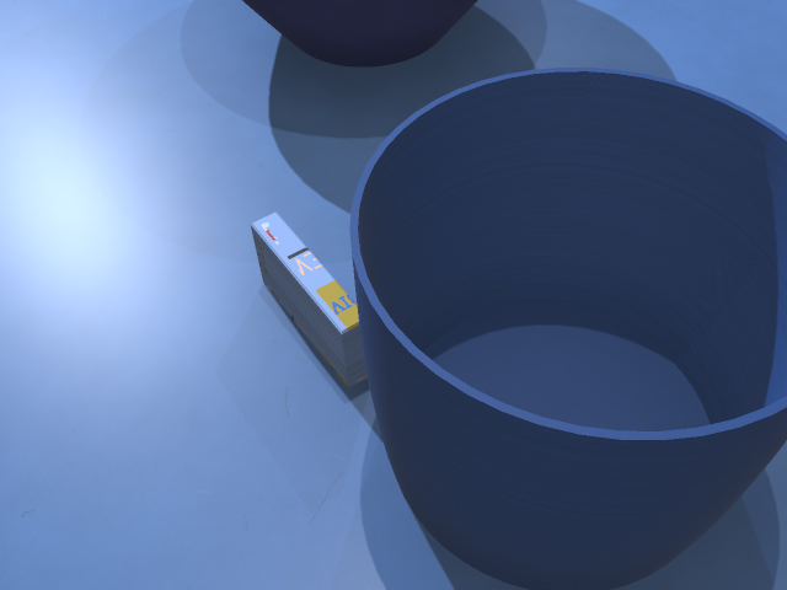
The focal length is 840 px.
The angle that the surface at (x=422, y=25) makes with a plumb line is 35 degrees.
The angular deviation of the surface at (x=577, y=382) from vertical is 90 degrees.
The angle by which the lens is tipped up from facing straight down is 39 degrees.
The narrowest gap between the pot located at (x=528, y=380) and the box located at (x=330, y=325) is 0.007 m.
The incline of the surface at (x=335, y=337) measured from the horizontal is 89 degrees.
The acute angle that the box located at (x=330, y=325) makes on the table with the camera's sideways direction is 55 degrees.
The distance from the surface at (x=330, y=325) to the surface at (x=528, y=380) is 0.085 m.
